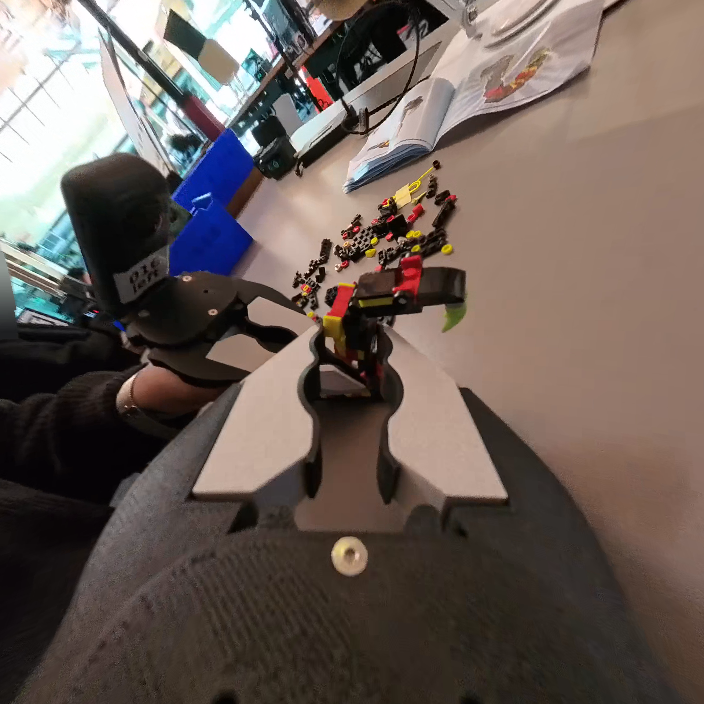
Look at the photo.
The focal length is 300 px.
Operator: How far does the camera sit from the model near (381, 301)? Answer in inches. Tell me briefly.
Robot: Close to 4.6 in.
Operator: Out of the open instruction booklet near (438, 121) and point (130, 441), which is closer in? Answer in a sentence.
Robot: Point (130, 441) is the nearer one.
Operator: Next: point (599, 335) or point (237, 489), which is closer to the camera? Answer in a sentence.
Robot: I'd say point (237, 489).
Operator: Determine the distance from the open instruction booklet near (438, 121) to the model near (381, 301). Answer in inches. Tell me briefly.
Robot: Best guess: 12.7 in.
Operator: camera distance: point (487, 5) less than point (52, 518)? (yes/no)
Robot: No
Operator: Relative to the camera, is point (475, 117) nearer than point (216, 164)? (yes/no)
Robot: Yes
